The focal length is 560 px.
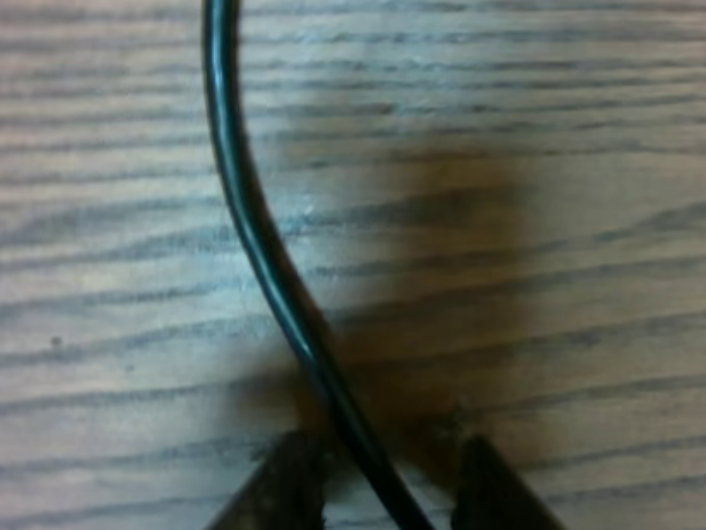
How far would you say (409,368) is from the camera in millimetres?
97

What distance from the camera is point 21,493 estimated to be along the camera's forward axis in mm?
104

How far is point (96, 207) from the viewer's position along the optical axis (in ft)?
0.314

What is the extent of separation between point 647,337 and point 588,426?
0.019 metres

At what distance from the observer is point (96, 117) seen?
93 millimetres

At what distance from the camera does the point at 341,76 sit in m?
0.090

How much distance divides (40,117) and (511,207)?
7.9 centimetres

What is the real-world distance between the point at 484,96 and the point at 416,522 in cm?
7.5

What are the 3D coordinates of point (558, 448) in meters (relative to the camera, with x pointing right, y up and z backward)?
(0.037, -0.033, -0.097)

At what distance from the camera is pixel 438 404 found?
0.097 m

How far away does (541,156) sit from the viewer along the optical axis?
3.53 inches

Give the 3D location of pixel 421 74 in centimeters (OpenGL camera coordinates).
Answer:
(1.1, 3.1, -8.9)

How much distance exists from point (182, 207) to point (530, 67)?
62mm

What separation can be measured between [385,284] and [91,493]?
0.065 meters

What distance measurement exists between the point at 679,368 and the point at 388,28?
7.7cm

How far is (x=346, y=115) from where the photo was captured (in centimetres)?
9.1

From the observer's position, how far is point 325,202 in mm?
93

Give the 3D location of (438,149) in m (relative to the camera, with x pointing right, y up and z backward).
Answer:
(0.014, 0.019, -0.091)
